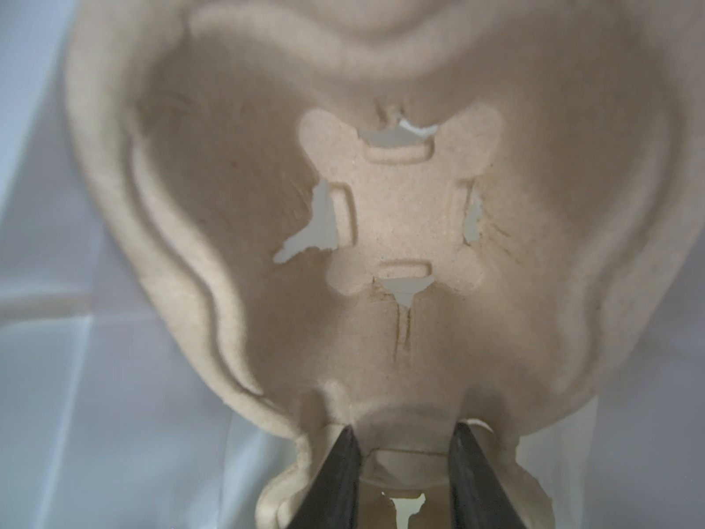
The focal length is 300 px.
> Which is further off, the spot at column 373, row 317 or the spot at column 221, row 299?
The spot at column 373, row 317.
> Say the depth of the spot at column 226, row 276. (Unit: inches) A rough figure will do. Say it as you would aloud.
Three inches.
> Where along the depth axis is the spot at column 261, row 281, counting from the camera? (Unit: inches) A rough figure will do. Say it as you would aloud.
Three inches.
